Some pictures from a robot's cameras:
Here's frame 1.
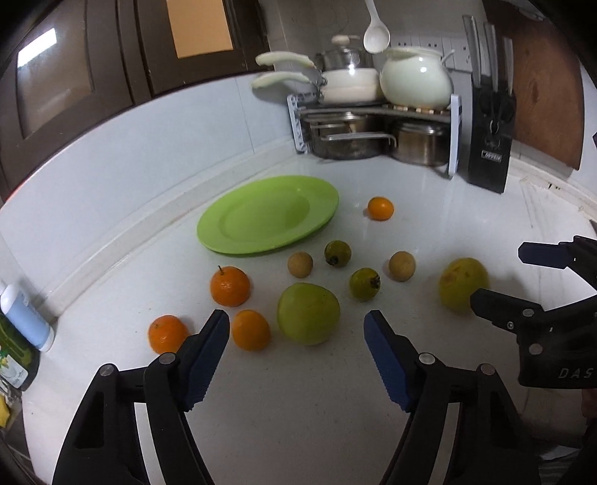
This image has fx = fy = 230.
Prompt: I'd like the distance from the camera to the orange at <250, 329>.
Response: 0.169 m.

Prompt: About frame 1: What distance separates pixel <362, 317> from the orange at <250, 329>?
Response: 0.095 m.

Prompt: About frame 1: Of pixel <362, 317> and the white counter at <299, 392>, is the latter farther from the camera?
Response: No.

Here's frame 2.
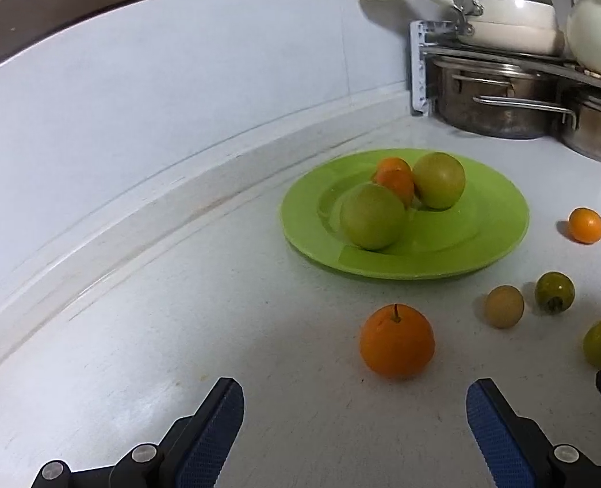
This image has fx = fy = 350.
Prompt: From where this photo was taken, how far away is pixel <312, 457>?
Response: 0.153 m.

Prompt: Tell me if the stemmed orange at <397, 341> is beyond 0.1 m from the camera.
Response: Yes.

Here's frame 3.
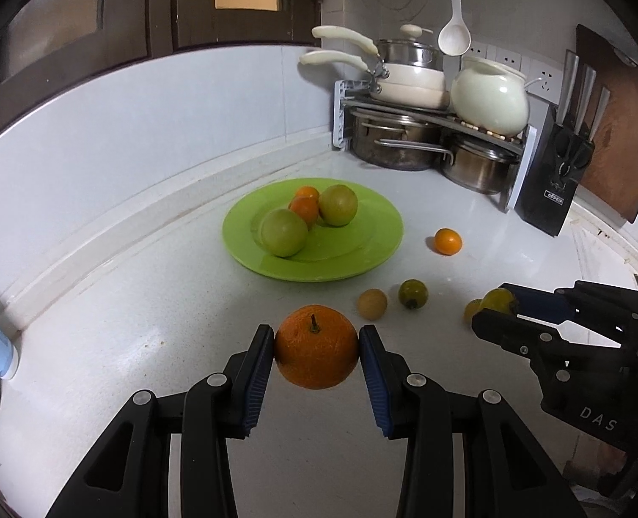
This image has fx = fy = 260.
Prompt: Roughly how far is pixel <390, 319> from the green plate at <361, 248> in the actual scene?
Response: 0.089 m.

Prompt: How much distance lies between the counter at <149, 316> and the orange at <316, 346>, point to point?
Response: 0.208 m.

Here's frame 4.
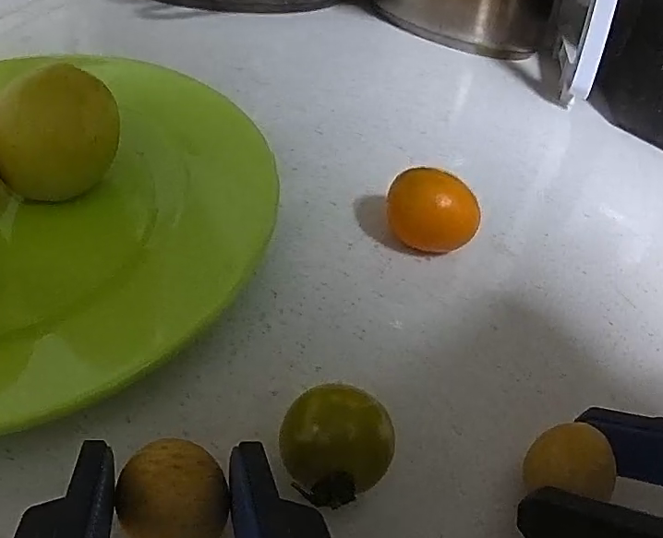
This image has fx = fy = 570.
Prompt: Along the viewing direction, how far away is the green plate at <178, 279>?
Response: 0.162 m.

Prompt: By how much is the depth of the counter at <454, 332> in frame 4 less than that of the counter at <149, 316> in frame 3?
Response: 0.031 m.

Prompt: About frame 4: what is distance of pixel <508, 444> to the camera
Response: 0.159 m.

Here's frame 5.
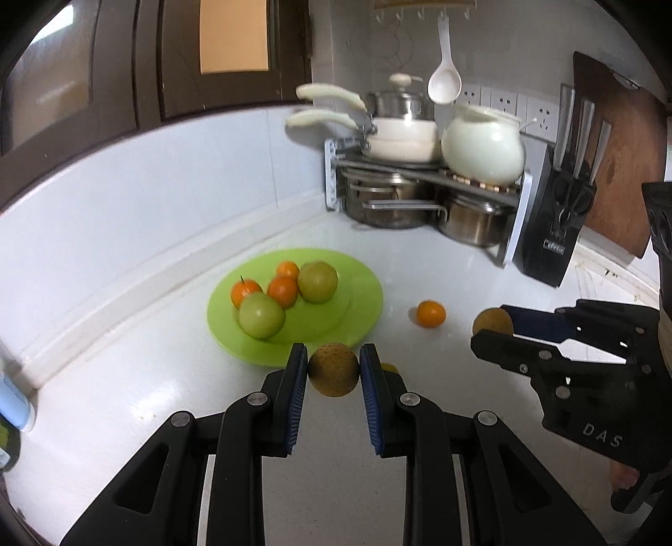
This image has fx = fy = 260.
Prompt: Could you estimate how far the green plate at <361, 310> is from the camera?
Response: 0.296 m.

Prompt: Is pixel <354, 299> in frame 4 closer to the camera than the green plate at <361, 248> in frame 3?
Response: Yes.

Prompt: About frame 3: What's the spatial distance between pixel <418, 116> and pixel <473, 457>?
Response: 0.483 m.

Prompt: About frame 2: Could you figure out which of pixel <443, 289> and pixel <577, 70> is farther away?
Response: Pixel <577, 70>.

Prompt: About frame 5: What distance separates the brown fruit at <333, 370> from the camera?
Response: 0.111 m.

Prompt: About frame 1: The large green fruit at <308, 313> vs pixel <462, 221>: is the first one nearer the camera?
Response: Yes.

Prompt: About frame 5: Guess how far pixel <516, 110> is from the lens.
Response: 0.343 m.

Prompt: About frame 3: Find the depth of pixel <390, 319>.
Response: 0.223 m.

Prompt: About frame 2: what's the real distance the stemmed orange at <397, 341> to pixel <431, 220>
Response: 0.156 m.

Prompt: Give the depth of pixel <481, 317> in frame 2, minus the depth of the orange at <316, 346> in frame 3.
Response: 0.098 m.

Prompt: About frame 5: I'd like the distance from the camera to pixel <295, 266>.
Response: 0.342 m.

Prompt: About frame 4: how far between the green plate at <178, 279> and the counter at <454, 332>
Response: 0.092 m.

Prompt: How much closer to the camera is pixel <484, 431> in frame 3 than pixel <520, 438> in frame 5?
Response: 0.112 m.

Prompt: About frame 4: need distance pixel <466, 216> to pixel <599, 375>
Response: 0.075 m.

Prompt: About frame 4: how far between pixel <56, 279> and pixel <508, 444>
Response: 0.150 m.

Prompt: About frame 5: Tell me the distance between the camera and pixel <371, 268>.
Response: 0.390 m.

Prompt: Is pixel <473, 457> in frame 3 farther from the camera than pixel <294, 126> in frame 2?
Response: No.

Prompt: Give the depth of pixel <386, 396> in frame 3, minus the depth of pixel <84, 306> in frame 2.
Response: -0.224 m.

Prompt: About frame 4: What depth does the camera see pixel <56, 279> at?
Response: 0.165 m.

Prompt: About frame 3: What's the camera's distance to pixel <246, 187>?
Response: 0.423 m.

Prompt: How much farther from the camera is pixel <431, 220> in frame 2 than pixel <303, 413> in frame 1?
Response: 0.155 m.

